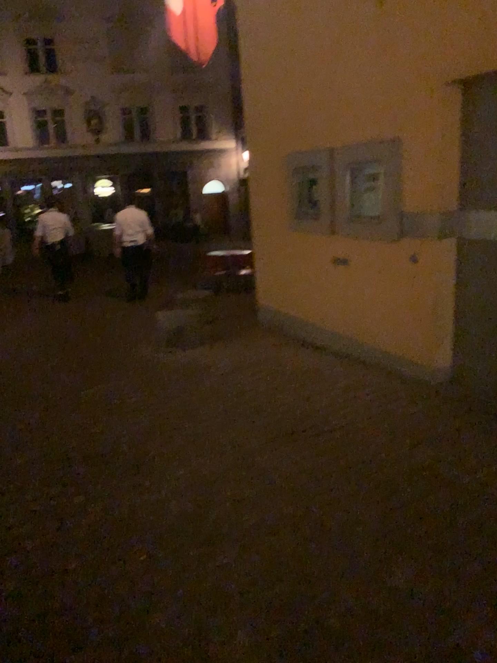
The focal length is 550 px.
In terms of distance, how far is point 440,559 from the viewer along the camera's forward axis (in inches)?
88.0

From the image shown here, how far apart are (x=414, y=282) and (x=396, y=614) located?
2495mm

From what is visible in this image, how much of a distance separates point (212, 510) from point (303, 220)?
2.82 meters

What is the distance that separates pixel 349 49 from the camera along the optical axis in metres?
4.01

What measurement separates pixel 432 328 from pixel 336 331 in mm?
1025

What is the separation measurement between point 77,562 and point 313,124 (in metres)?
3.79

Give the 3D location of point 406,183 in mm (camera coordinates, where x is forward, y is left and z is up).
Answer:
(3822, -1104, 974)

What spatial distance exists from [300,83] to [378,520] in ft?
12.3

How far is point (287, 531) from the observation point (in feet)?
8.19

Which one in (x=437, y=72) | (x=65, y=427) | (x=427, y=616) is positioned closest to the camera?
(x=427, y=616)

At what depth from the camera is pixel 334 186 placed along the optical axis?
4.27 m

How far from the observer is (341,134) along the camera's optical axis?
14.3ft

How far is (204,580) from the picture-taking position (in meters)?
2.19

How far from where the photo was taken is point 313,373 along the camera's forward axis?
4.57 m

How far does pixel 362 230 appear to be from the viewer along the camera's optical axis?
163 inches

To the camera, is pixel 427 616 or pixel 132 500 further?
pixel 132 500

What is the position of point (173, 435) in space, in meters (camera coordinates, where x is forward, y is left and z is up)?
(3.60, 0.48, -0.72)

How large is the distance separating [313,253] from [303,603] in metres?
3.25

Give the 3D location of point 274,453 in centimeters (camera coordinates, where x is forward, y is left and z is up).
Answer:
(327, -16, -77)

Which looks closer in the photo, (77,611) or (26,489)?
(77,611)

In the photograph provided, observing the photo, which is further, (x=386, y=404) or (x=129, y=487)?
(x=386, y=404)

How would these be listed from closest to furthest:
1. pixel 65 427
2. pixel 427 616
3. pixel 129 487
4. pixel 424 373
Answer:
pixel 427 616 → pixel 129 487 → pixel 65 427 → pixel 424 373

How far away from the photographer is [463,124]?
134 inches
